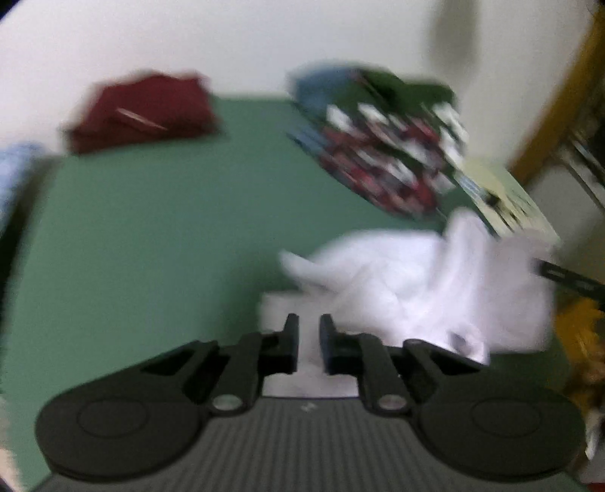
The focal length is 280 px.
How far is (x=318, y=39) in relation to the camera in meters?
0.499

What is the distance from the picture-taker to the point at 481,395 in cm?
5.6

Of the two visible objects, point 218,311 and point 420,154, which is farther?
point 420,154

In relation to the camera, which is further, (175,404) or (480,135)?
(480,135)

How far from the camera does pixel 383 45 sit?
54.8 cm

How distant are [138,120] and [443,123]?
1.600ft

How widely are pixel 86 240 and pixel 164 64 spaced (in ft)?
1.360

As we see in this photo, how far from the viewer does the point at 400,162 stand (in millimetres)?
415

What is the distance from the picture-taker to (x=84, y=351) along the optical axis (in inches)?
7.31

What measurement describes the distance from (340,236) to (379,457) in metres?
0.320

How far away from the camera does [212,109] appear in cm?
39.3

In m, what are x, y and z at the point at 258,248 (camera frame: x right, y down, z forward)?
(-0.057, -0.006, 0.311)

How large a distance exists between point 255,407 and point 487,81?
111.4 cm

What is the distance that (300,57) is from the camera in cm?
52.9

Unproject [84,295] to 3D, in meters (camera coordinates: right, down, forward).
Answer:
(-0.228, 0.042, 0.216)

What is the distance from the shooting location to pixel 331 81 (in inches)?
19.46

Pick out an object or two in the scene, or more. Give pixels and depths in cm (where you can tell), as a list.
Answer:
- green table (151, 246): 27.4 cm
- crumpled white garment (416, 288)
- folded maroon garment (144, 109): 34.4 cm
